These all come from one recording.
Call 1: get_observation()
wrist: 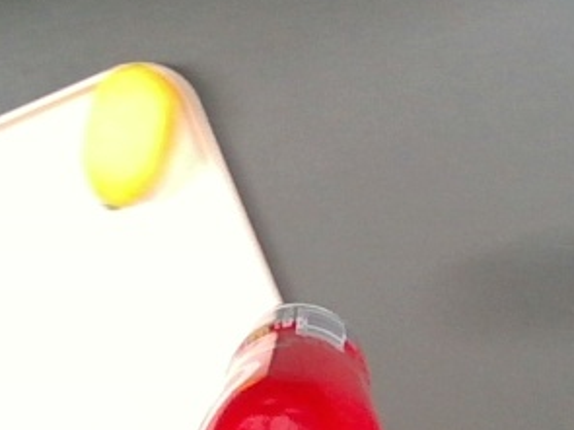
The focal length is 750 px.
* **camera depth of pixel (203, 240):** 18.6 in.
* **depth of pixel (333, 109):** 18.1 in.
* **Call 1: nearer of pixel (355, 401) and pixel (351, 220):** Pixel (355, 401).
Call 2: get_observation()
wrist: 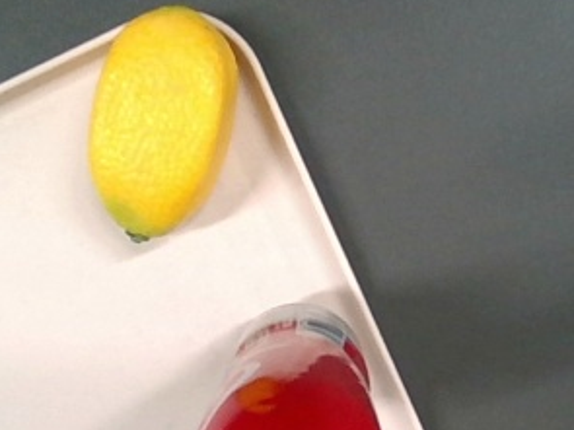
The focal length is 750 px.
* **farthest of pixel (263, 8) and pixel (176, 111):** Pixel (263, 8).
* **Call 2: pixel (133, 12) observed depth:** 12.1 in.
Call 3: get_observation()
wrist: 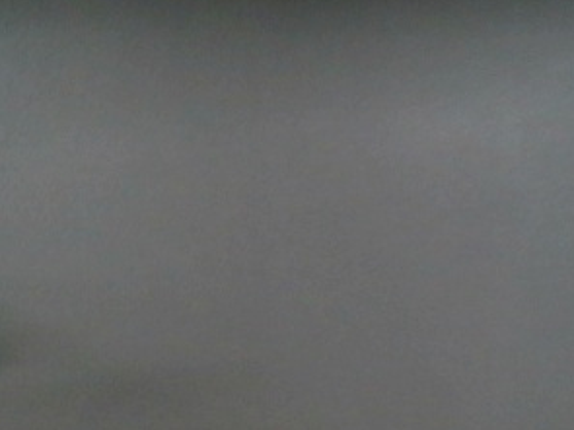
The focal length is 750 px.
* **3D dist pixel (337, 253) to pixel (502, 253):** 4.8 in.
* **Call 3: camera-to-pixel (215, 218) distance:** 21.7 in.
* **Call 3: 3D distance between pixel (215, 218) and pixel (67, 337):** 5.6 in.
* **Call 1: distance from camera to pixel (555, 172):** 17.9 in.
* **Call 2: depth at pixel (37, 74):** 12.0 in.
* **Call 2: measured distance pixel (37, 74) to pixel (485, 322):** 8.2 in.
